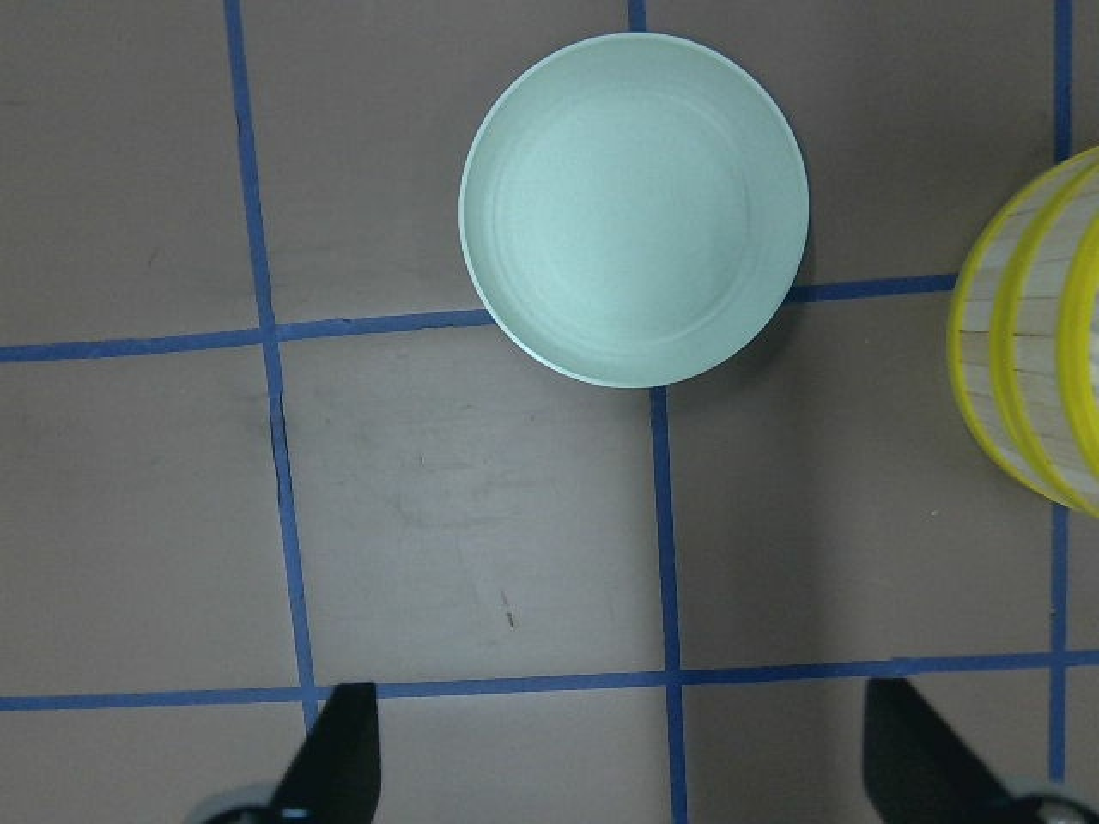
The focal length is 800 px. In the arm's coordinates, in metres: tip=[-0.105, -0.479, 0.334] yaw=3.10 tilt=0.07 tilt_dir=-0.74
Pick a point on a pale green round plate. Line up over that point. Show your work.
Pale green round plate: pixel (632, 206)
Where the gripper would land: (606, 468)
Offset right in the picture ~ 0.017 m
Offset up in the picture ~ 0.159 m
Picture right, in the arm's axes = (cos(yaw), sin(yaw)) = (cos(3.10), sin(3.10)) = (-0.999, 0.042)
Picture up, in the arm's axes = (-sin(yaw), cos(yaw)) = (-0.042, -0.999)
Move = offset right * picture right + offset up * picture up = 0.017 * (-0.999, 0.042) + 0.159 * (-0.042, -0.999) = (-0.024, -0.158) m
Goal = tip + move = (-0.105, -0.479) + (-0.024, -0.158) = (-0.129, -0.637) m
Distance to move = sqrt((-0.024)**2 + (-0.158)**2) = 0.160 m
Lined up to begin with (within 0.02 m)? 0.160 >= 0.02, so no
